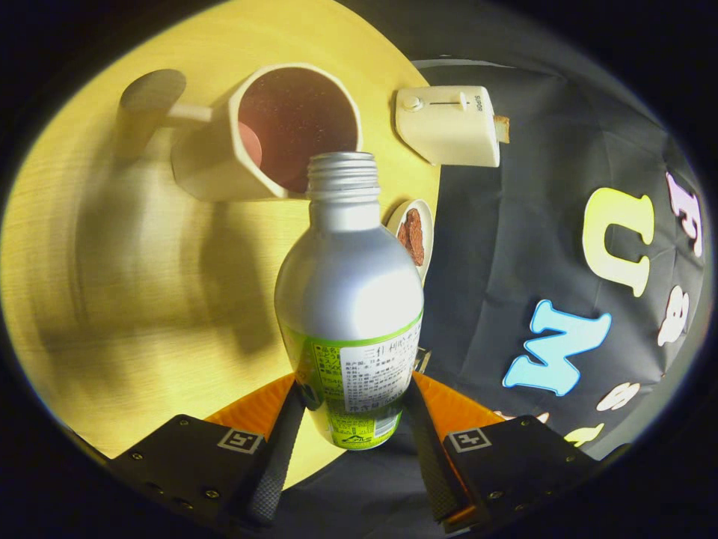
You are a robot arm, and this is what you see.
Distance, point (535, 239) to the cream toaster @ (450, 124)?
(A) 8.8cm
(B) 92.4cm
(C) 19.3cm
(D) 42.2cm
D
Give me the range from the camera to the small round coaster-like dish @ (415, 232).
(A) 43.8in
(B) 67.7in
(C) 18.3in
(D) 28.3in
C
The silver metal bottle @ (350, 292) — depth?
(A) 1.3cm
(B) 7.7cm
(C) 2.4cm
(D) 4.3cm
B
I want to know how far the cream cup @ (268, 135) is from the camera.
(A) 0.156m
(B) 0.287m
A
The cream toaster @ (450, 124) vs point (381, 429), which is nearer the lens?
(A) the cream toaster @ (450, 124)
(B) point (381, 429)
B
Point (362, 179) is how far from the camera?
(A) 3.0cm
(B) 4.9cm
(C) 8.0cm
C
